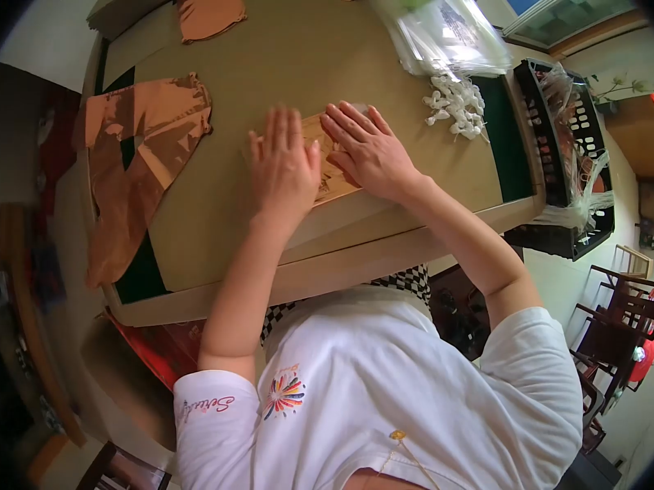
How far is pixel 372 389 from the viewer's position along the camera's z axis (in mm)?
230

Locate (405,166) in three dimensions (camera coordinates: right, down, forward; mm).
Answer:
(102, -103, 306)

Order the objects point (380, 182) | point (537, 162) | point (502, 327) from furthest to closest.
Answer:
1. point (537, 162)
2. point (380, 182)
3. point (502, 327)

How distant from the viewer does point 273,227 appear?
283mm

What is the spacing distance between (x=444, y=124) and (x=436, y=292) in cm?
60.6

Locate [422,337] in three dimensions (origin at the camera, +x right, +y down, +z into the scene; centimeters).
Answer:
(11.5, 11.3, 27.6)

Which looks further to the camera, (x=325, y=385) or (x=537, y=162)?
(x=537, y=162)

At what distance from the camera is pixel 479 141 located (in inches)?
13.61

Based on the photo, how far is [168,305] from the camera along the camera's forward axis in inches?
13.61

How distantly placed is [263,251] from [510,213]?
16.68 inches

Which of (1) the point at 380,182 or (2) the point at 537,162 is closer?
(1) the point at 380,182

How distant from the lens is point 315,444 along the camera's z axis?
180 millimetres

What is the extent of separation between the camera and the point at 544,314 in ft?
0.627

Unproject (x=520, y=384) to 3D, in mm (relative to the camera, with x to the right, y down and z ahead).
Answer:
(180, 132, 156)

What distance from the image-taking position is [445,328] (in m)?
0.783

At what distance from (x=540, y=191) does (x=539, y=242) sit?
0.148 metres

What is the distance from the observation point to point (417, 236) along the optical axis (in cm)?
36.1

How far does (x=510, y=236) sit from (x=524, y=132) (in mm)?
306

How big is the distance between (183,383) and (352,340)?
8.85 inches

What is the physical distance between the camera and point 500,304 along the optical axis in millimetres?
259

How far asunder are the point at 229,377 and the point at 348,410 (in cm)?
14.2

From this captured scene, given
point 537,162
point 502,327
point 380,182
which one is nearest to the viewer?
point 502,327
